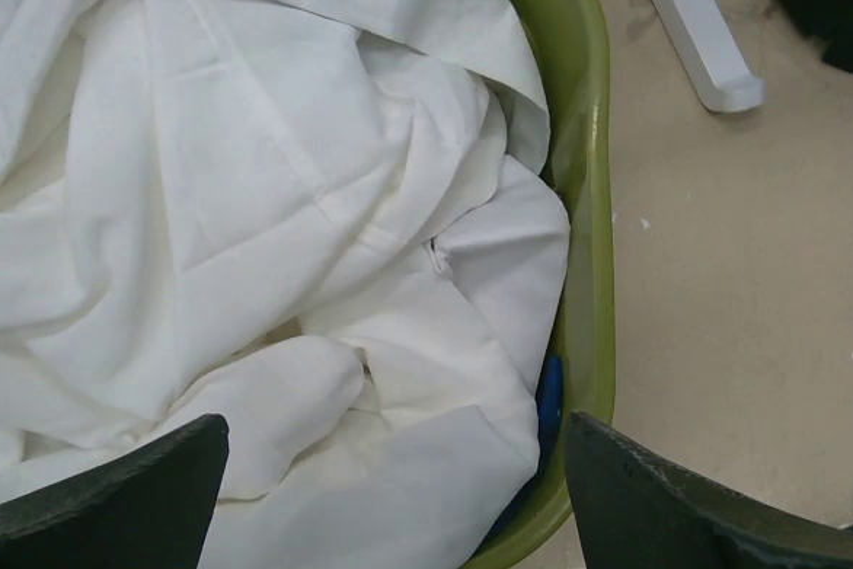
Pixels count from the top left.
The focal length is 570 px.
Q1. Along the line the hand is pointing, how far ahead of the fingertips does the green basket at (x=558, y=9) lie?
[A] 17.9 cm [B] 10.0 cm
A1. A

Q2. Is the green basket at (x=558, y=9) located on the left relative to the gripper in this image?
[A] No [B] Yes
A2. A

